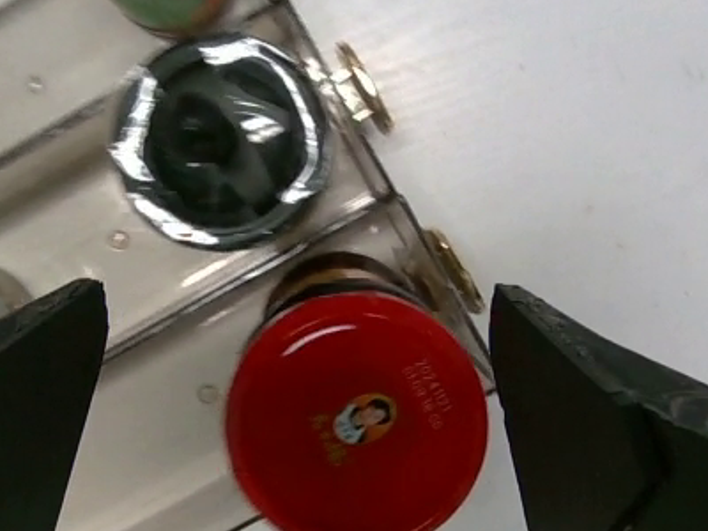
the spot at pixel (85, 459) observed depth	0.310 m
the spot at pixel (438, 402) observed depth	0.177 m
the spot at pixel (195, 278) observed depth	0.304 m
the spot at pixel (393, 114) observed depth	0.301 m
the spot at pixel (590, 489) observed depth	0.097 m
